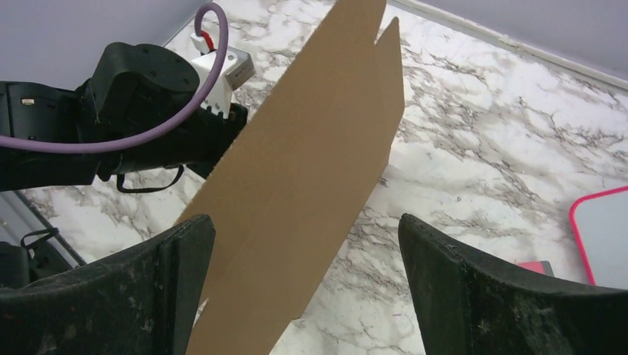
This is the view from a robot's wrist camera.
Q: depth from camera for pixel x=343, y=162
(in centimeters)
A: 34.2
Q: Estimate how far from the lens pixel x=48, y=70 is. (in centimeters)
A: 57.3
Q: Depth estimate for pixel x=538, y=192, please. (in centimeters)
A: 45.2
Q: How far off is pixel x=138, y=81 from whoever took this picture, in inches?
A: 9.4
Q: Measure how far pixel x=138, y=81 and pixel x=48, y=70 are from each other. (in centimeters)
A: 49.9
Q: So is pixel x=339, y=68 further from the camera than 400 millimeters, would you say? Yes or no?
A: No.
